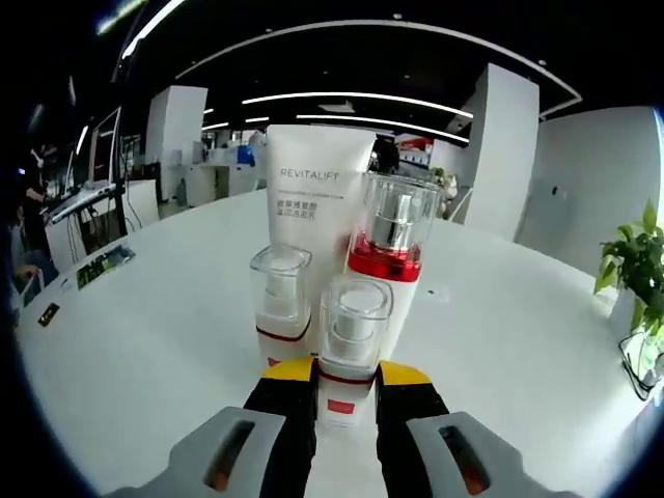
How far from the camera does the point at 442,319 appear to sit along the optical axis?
0.27 meters

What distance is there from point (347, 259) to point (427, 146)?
563.7 centimetres

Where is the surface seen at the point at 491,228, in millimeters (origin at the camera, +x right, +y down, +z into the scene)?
(1712, -370, 2161)

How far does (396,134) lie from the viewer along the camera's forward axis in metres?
4.65

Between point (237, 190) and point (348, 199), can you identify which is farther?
point (237, 190)

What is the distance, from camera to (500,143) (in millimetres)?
1737

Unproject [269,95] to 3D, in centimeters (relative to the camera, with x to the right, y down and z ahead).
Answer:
(-179.9, -385.0, 383.7)

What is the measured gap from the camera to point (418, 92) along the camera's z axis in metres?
3.29

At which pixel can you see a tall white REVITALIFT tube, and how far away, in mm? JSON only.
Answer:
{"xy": [316, 191], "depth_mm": 109}

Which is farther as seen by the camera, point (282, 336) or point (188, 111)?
point (188, 111)

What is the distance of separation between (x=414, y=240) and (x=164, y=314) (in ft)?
0.91

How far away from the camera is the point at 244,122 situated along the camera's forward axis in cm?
443.0

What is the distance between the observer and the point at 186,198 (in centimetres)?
290.9

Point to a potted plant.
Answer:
(633, 271)

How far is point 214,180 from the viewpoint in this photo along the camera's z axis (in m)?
2.89

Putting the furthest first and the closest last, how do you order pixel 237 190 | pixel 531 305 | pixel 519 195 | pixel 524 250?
pixel 237 190 → pixel 519 195 → pixel 524 250 → pixel 531 305

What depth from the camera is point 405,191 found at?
100mm

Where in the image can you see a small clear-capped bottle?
[280, 302]

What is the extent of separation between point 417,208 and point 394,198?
0.01 m

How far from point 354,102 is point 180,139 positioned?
4066 millimetres
